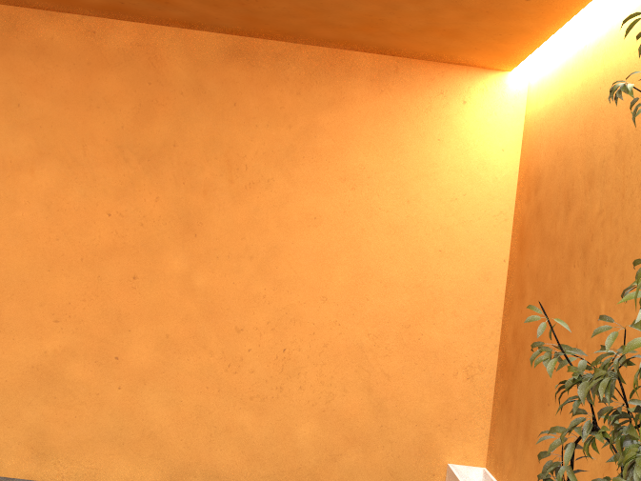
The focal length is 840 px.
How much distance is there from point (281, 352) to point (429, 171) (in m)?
1.52

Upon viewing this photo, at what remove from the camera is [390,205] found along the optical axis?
217 inches

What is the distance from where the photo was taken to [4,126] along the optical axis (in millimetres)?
5472

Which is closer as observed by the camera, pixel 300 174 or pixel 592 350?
pixel 592 350

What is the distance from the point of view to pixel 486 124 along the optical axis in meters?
5.55

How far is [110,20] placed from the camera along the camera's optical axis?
5501 millimetres

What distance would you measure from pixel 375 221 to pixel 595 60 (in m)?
1.82

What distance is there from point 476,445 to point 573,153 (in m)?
2.12

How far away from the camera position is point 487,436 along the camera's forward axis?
5.51 meters

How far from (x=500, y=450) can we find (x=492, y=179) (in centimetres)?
173

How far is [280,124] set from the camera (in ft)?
18.1

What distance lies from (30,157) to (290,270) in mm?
1824

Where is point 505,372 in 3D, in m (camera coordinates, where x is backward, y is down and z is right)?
(-5.29, 0.83, 1.16)

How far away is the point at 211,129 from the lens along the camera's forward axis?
5.51 metres

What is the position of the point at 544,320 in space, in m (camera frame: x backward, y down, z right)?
(-4.60, 0.44, 1.22)

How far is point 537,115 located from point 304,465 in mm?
2671

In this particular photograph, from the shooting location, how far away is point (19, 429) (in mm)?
5438

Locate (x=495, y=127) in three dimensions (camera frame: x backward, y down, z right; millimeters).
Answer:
(-5554, -751, 1160)

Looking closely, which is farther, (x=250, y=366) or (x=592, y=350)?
(x=250, y=366)

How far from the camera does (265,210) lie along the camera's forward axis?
5.50 meters
